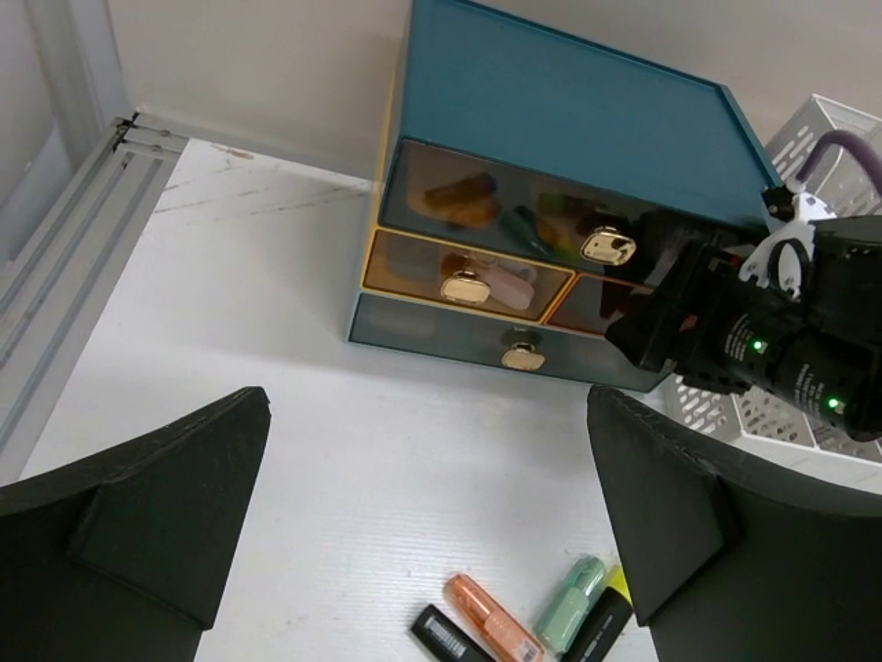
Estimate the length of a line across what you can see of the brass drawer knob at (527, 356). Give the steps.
Real size ≈ 3.7 cm
Edges: (505, 354), (545, 358)
Size in the image = √((545 - 505)² + (358 - 354)²) = 40 px
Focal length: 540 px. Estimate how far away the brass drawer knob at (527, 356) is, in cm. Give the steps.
Distance = focal length · real size / size in the image = 540 · 3.7 / 40 = 50.0 cm
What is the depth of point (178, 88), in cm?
60.6
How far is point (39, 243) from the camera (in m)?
0.491
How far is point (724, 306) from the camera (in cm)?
36.1
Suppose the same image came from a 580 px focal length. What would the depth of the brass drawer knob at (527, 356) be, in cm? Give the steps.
Distance = focal length · real size / size in the image = 580 · 3.7 / 40 = 53.6 cm
